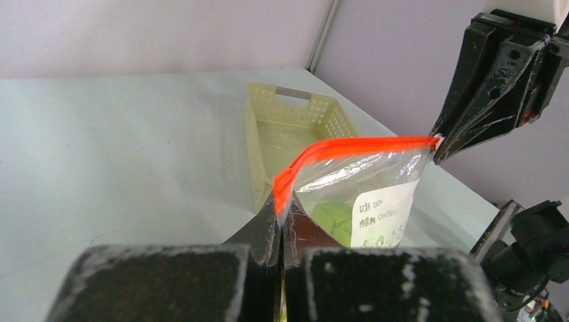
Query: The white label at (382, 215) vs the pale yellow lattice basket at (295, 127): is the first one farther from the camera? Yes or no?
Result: No
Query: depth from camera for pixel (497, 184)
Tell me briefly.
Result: Roughly 71.3 cm.
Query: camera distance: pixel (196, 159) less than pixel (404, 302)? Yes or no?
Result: No
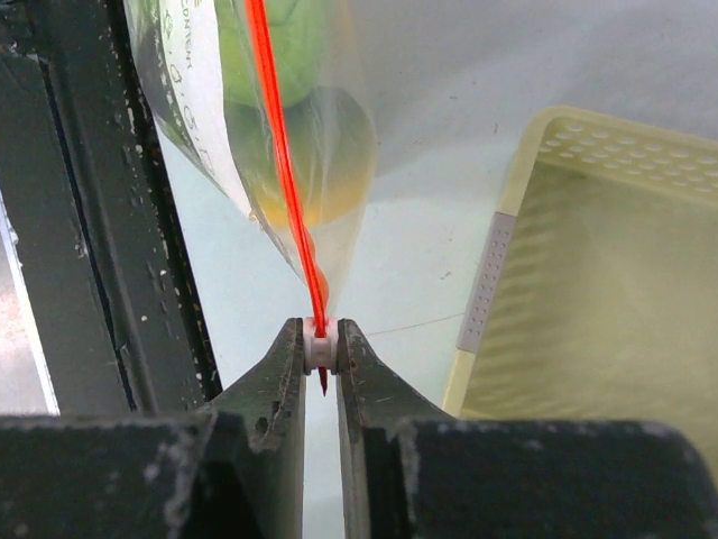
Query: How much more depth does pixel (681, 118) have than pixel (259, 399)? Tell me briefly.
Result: Pixel (681, 118) sits 26.7 cm further back.
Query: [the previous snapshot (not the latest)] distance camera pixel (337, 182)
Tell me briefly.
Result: Pixel (337, 182) sits about 18.5 cm away.
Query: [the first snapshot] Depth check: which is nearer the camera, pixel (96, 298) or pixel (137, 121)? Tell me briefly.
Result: I'd say pixel (96, 298).
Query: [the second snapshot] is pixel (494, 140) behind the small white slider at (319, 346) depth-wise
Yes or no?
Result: Yes
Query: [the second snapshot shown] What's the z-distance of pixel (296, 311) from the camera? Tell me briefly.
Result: 35.9 cm.
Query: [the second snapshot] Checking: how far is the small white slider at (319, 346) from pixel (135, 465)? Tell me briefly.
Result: approx 9.5 cm
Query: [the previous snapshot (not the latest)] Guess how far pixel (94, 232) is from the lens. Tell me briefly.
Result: Around 34.6 cm.
